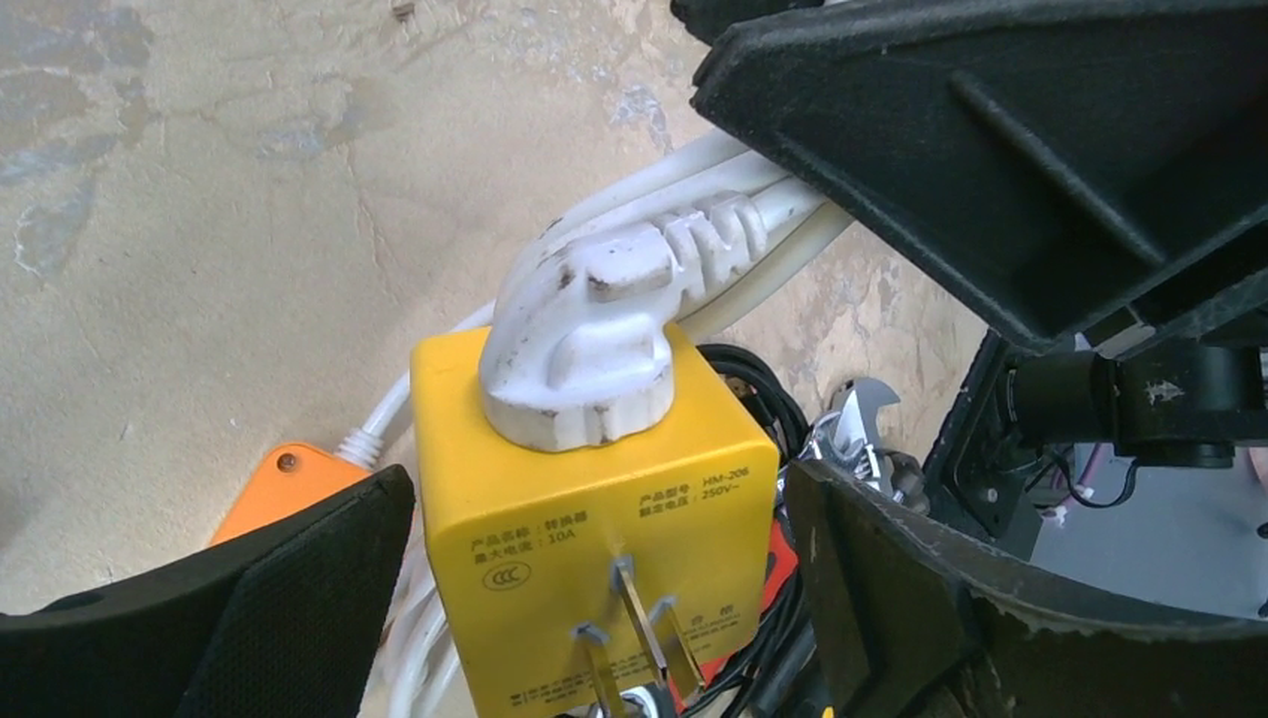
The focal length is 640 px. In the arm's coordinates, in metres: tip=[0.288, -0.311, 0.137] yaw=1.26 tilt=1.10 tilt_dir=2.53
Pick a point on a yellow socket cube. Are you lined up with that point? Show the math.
Yellow socket cube: at (598, 495)
Spot straight below the gripper: (609, 469)
Error right in the image ≈ -0.023 m
Error up in the image ≈ -0.005 m
Image right, in the arm's axes = (cos(yaw), sin(yaw)) = (cos(1.26), sin(1.26)) = (0.306, 0.952)
Image up, in the arm's axes = (-sin(yaw), cos(yaw)) = (-0.952, 0.306)
Move = error right · image right + error up · image up = -0.023 · (0.306, 0.952) + (-0.005) · (-0.952, 0.306) = (-0.002, -0.023) m
New position = tip + move = (0.288, -0.311) + (-0.002, -0.023) = (0.286, -0.334) m
Distance to move = √((-0.002)² + (-0.023)²) = 0.023 m
Lined up (within 0.02 m)? 0.023 ≥ 0.02, so no
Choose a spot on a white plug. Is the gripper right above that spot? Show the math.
White plug: at (583, 344)
Spot straight below the gripper: (609, 469)
Error right in the image ≈ -0.026 m
Error up in the image ≈ 0.019 m
Image right, in the arm's axes = (cos(yaw), sin(yaw)) = (cos(1.26), sin(1.26)) = (0.306, 0.952)
Image up, in the arm's axes = (-sin(yaw), cos(yaw)) = (-0.952, 0.306)
Move = error right · image right + error up · image up = -0.026 · (0.306, 0.952) + 0.019 · (-0.952, 0.306) = (-0.026, -0.019) m
New position = tip + move = (0.288, -0.311) + (-0.026, -0.019) = (0.262, -0.330) m
Distance to move = √((-0.026)² + (-0.019)²) = 0.032 m
Lined up (within 0.02 m)? 0.032 ≥ 0.02, so no
